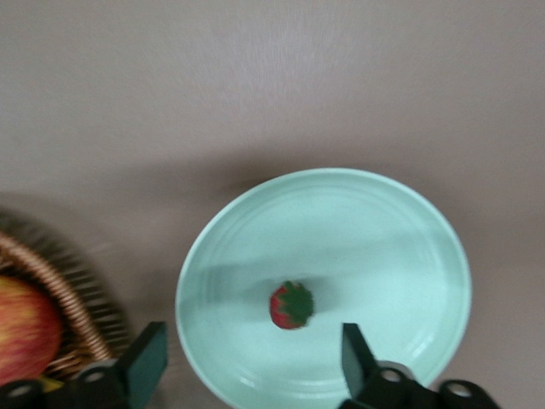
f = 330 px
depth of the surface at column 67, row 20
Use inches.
7.6 in
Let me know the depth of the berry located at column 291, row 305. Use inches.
8.4 in
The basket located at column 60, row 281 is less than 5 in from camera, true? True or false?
False
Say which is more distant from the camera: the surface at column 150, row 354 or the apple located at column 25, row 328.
The apple located at column 25, row 328
